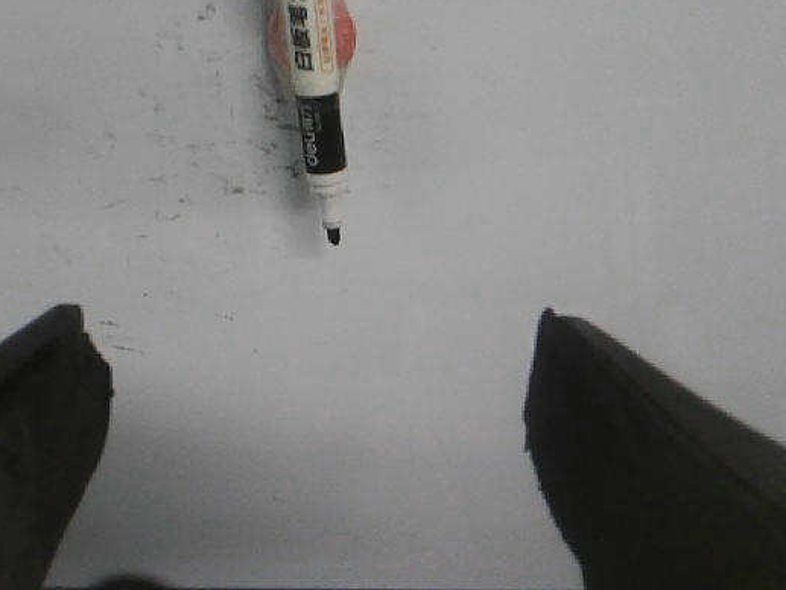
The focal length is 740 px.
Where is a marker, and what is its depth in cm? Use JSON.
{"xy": [312, 26], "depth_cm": 23.3}
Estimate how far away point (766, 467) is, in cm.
7.2
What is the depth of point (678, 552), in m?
0.077
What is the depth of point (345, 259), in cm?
29.3
